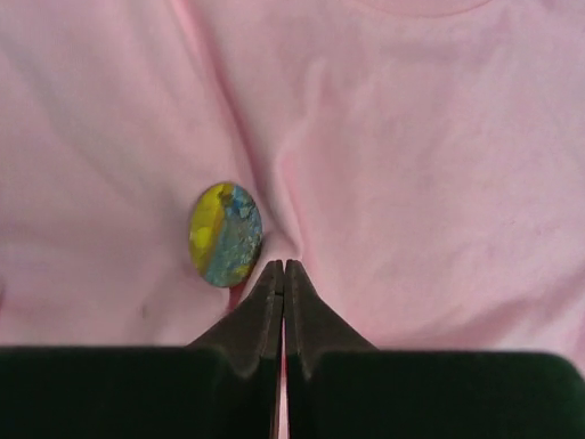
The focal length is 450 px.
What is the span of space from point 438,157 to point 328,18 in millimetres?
89

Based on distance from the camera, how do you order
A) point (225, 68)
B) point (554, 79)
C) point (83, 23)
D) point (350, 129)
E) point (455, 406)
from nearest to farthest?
1. point (455, 406)
2. point (83, 23)
3. point (225, 68)
4. point (350, 129)
5. point (554, 79)

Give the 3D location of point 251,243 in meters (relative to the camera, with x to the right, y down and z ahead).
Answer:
(-0.018, 0.010, 0.195)

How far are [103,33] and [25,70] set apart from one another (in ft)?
0.101

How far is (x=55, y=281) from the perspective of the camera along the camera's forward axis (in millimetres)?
176

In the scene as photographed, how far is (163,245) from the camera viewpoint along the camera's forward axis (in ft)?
0.614

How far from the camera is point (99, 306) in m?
0.182

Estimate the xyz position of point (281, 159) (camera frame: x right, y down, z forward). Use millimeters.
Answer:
(-5, -26, 194)

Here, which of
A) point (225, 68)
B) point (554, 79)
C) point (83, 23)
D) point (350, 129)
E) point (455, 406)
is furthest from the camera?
point (554, 79)

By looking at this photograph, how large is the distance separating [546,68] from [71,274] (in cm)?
25.9

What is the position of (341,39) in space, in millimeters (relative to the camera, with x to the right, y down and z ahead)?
(22, -81, 199)

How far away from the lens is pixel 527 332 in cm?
26.5

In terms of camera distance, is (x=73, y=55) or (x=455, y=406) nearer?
(x=455, y=406)

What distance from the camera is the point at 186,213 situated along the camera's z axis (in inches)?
7.44

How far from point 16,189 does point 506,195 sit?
0.239 meters

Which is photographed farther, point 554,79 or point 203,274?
point 554,79

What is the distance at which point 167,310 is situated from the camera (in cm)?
18.9

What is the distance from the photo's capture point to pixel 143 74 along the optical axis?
174mm

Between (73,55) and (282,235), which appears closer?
(73,55)

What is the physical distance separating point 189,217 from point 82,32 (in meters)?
0.081

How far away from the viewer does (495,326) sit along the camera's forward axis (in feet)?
0.845

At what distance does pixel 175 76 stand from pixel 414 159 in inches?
4.77

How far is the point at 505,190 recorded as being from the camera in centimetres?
25.0
